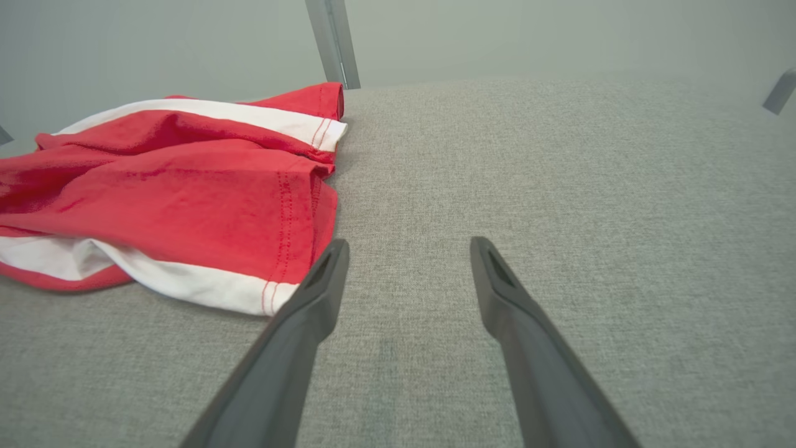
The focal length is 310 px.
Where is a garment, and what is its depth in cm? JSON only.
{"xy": [186, 198], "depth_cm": 18.4}
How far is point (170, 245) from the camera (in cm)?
15.9
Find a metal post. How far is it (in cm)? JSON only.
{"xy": [332, 40], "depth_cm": 63.8}
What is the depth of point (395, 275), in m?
0.162
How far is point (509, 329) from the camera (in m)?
0.076
